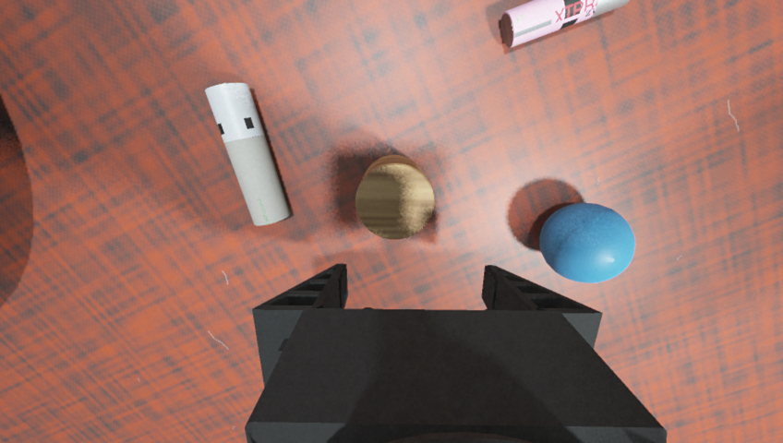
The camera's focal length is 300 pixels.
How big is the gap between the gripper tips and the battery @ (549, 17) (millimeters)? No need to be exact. 125
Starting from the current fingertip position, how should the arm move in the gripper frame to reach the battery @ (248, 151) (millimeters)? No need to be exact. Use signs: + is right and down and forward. -77, -57, 17
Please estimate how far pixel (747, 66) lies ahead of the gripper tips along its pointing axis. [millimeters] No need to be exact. 36
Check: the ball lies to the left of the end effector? nope
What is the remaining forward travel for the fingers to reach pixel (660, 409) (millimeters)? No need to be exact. 40
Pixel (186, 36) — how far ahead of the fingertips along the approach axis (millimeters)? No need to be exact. 33
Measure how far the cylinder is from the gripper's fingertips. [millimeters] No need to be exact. 40
